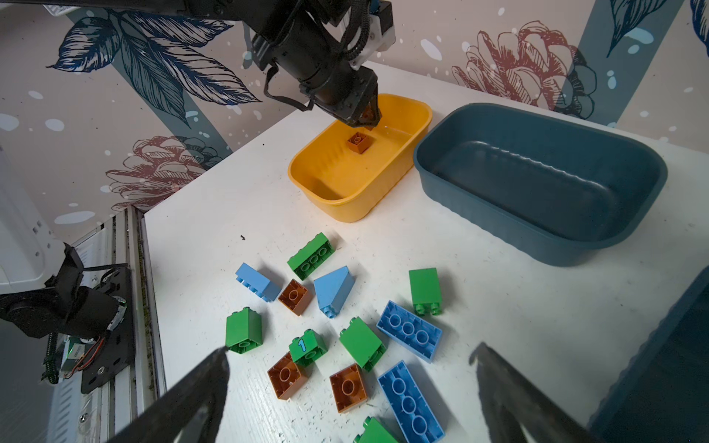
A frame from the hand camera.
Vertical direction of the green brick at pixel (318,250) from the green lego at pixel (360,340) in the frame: up
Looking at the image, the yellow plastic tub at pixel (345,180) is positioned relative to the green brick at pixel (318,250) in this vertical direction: up.
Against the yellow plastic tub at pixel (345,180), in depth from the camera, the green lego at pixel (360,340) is closer.
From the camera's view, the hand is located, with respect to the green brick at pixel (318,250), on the right.
